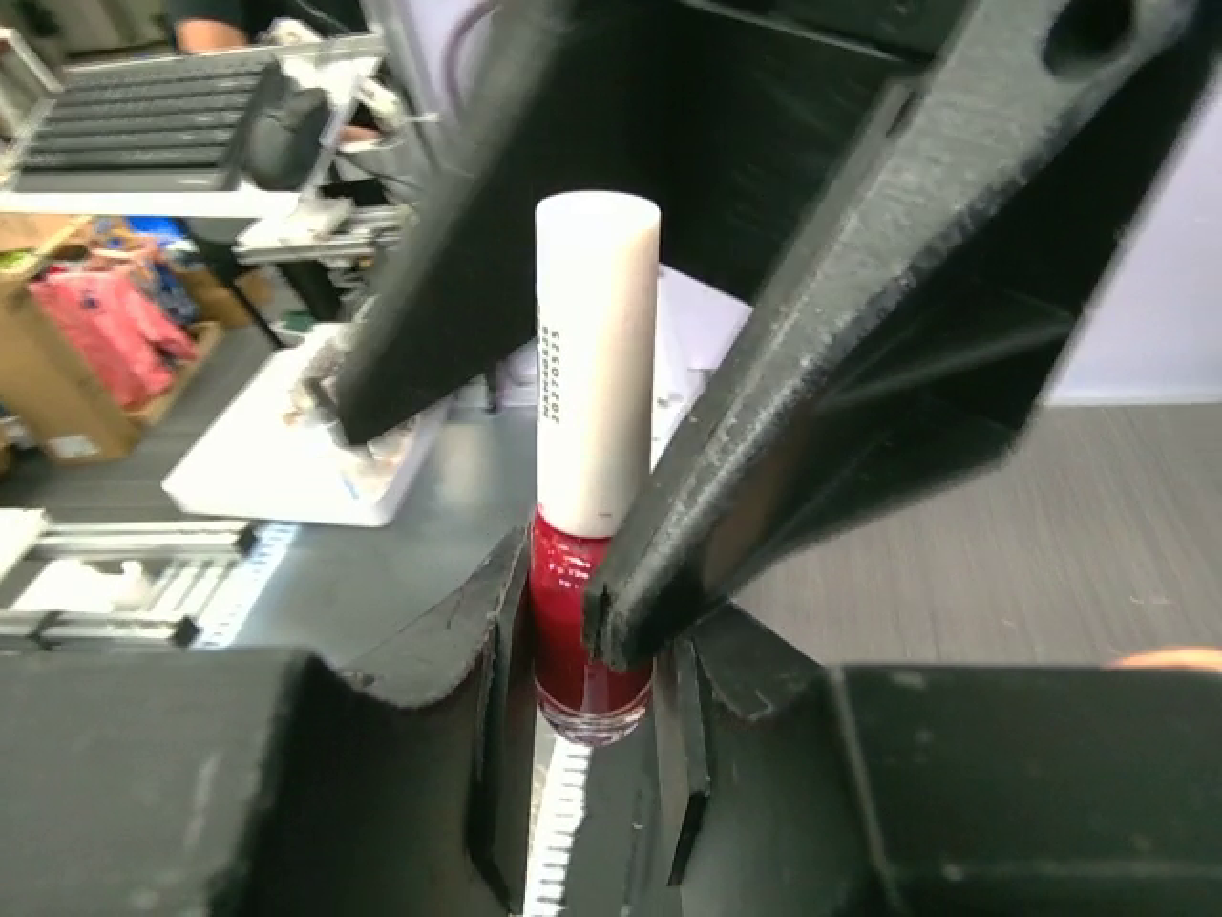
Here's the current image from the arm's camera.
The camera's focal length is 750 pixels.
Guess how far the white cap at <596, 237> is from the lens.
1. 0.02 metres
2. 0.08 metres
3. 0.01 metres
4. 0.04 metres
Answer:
2.
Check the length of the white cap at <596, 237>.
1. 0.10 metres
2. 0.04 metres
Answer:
2.
